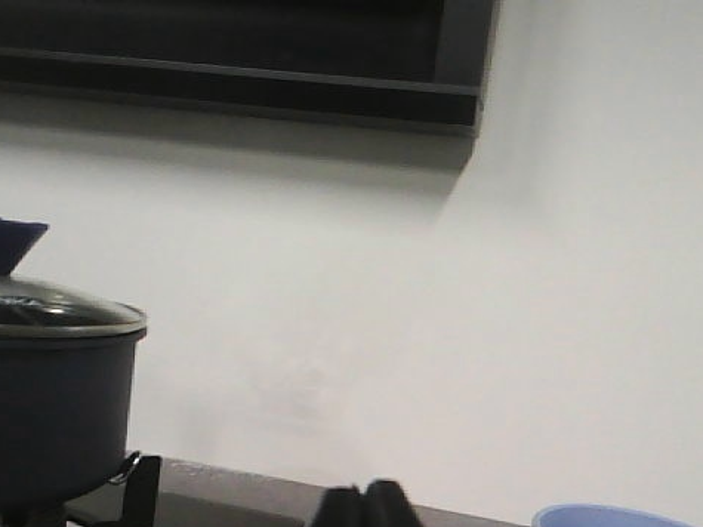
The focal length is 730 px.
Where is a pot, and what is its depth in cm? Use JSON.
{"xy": [14, 369], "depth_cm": 32.7}
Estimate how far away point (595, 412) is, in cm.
58.4
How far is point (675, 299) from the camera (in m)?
0.57
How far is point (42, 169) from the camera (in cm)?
64.7
